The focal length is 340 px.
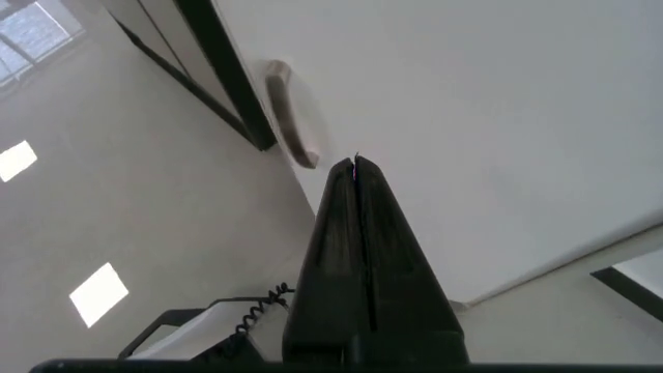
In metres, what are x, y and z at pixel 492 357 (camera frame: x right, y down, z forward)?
(0.351, 0.377, 0.724)

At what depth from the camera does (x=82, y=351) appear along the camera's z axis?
0.898 meters

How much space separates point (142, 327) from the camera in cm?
90.0

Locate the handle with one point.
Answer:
[290,130]

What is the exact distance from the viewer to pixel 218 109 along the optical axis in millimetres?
1090

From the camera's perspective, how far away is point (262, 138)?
1.016 meters

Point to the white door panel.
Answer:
(498, 115)

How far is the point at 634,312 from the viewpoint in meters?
0.718

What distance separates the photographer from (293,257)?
0.903 m

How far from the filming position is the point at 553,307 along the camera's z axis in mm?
747

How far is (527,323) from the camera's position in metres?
0.743
